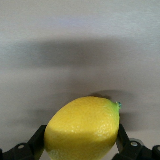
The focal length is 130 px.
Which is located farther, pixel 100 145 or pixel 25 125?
pixel 25 125

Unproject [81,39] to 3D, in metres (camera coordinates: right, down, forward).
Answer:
(0.002, -0.043, 0.135)

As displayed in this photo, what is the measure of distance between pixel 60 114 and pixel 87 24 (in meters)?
0.094

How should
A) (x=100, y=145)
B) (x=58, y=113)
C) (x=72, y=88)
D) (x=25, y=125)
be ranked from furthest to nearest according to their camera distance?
(x=25, y=125), (x=72, y=88), (x=58, y=113), (x=100, y=145)

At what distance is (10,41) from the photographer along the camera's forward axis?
0.493 feet

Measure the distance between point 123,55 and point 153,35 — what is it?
3.4cm

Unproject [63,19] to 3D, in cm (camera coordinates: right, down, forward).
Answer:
(-1.7, -6.2, 13.3)

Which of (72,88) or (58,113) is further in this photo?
(72,88)

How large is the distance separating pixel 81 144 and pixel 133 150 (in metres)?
0.042

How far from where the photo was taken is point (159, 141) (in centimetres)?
15.4

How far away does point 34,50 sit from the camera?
0.486 ft

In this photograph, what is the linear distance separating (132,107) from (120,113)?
0.017 m

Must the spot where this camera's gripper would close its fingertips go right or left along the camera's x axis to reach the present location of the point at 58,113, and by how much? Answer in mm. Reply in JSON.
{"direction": "left", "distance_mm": 24}

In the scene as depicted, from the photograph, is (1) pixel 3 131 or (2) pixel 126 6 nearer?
(2) pixel 126 6

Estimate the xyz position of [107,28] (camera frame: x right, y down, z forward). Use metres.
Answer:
(0.028, -0.052, 0.128)

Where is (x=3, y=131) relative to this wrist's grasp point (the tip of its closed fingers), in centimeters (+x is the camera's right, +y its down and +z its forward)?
(-11.0, 1.3, 2.7)

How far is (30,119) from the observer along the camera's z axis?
0.177 metres

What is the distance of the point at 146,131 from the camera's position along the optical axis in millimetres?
153

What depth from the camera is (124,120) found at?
0.154m

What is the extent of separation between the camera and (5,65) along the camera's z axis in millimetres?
160

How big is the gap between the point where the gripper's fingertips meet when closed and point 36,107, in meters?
0.063

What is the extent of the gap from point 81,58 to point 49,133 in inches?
3.19

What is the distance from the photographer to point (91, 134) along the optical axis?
10.9 centimetres

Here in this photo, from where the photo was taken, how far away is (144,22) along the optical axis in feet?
0.394

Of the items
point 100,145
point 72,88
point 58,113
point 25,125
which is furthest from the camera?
point 25,125

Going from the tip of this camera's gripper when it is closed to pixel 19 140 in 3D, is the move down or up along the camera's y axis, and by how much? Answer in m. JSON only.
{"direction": "down", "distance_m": 0.027}

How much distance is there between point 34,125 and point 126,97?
12.8 cm
